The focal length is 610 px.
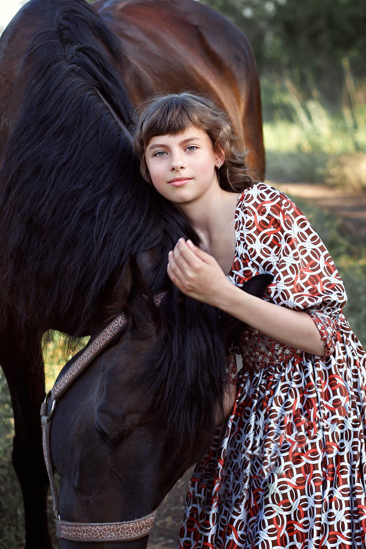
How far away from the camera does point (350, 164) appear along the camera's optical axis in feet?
26.2

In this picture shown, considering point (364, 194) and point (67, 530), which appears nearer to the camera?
point (67, 530)

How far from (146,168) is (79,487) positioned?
75 centimetres

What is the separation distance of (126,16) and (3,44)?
1.42m

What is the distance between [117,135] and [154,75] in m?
1.41

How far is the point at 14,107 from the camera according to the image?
75.6 inches

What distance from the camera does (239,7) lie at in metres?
17.0

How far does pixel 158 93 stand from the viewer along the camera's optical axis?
81.0 inches

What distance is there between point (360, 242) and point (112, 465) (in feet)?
15.4

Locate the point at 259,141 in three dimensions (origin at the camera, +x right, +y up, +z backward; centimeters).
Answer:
(49, 86, -394)

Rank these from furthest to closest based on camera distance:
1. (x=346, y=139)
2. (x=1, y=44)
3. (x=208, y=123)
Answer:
1. (x=346, y=139)
2. (x=1, y=44)
3. (x=208, y=123)

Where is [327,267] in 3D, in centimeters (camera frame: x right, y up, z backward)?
(37, 2, -156)

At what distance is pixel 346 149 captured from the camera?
29.1ft

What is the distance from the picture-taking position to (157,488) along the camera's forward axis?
1.26m

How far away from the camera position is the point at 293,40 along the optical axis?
17116mm

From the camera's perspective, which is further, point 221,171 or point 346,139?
point 346,139

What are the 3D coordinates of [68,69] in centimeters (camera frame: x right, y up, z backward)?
(-34, 61, -177)

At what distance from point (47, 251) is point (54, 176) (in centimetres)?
21

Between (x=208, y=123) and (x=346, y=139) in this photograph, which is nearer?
(x=208, y=123)

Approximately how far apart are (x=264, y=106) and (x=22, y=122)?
15.5m

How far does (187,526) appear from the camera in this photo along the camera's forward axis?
1690mm

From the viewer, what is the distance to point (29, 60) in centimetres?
190

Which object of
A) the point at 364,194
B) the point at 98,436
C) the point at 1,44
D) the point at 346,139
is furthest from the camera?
the point at 346,139
